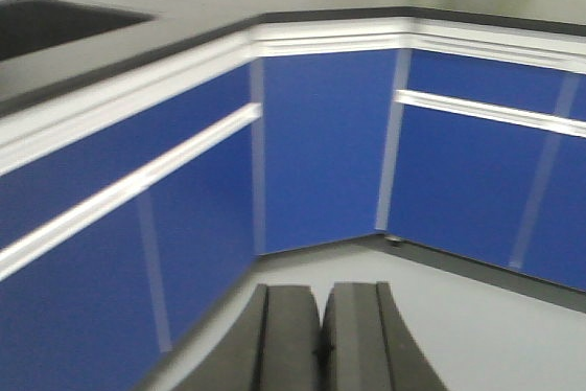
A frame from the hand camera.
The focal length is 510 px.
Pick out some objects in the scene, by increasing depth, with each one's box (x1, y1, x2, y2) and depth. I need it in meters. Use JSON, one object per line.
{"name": "blue kitchen cabinet", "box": [0, 66, 250, 249], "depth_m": 0.692}
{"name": "blue kitchen cabinet", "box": [148, 126, 255, 339], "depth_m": 1.107}
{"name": "blue kitchen cabinet", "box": [407, 50, 565, 114], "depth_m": 1.224}
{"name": "blue kitchen cabinet", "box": [264, 50, 397, 252], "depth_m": 1.323}
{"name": "blue kitchen cabinet", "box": [389, 107, 546, 267], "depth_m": 1.403}

